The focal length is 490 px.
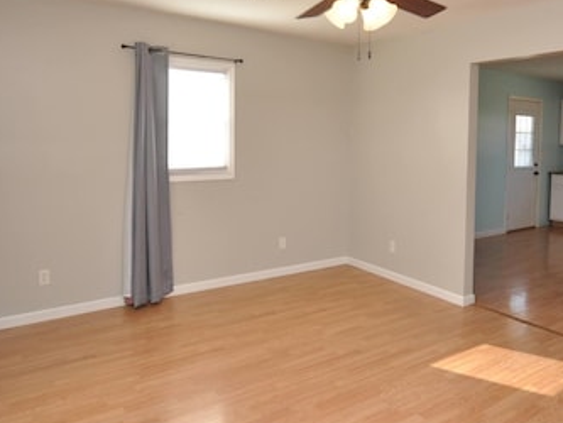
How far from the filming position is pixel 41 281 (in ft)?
14.1

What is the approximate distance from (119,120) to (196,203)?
999 millimetres

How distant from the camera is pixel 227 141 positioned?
4.90 metres

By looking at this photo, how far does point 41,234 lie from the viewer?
13.9 feet

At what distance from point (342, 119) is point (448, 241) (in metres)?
1.90

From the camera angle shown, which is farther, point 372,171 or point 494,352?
point 372,171

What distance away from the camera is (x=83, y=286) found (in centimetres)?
446

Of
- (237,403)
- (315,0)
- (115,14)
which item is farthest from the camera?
(115,14)

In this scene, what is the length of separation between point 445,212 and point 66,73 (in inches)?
133

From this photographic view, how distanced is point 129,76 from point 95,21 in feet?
1.62

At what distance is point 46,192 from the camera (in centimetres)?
421

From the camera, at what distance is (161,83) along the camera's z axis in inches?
172

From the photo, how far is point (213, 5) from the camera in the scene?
12.8 ft

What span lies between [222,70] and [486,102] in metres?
3.94

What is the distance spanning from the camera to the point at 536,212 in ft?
24.5

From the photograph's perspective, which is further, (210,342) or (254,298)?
(254,298)

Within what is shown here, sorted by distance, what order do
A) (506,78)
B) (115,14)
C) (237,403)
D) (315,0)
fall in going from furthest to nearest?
(506,78)
(115,14)
(315,0)
(237,403)

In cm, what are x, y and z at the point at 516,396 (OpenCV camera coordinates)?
(137, 107, 277)

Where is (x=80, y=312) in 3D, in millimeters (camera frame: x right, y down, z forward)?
(-1589, 786, 4459)

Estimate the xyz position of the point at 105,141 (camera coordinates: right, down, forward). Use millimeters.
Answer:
(-1421, -609, 4337)

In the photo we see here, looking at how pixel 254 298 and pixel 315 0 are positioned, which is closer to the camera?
pixel 315 0

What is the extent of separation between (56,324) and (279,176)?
89.7 inches

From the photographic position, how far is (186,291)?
485 centimetres
